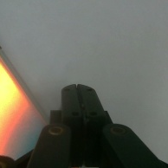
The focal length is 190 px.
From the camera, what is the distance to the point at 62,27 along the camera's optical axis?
0.128 m

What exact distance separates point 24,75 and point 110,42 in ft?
0.214

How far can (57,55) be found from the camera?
0.119m

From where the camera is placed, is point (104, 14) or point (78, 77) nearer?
point (78, 77)

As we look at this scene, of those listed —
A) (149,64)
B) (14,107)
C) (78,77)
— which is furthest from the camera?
(149,64)

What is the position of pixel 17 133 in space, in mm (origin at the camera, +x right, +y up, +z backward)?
(-35, -26, -95)

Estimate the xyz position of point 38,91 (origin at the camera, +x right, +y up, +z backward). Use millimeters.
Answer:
(-27, -4, -107)

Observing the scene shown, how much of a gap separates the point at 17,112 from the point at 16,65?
0.092ft

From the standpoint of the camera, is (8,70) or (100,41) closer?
(8,70)

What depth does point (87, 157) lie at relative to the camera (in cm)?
7.4

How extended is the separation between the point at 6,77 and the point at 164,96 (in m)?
0.106

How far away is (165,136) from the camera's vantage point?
0.127 meters

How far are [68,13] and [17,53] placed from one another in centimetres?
4.8

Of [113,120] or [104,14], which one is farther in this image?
[104,14]

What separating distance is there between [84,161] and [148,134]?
63mm

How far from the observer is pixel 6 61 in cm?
10.6

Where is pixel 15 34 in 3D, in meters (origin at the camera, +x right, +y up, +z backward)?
(-0.043, 0.031, -0.114)

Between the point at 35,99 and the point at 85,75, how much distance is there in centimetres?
3.6

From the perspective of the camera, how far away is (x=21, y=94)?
0.338 ft

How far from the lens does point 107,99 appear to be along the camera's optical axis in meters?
0.121

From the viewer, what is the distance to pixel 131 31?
0.481ft

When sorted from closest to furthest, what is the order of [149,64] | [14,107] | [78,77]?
[14,107] → [78,77] → [149,64]

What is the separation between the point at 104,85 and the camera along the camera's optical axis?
124 mm
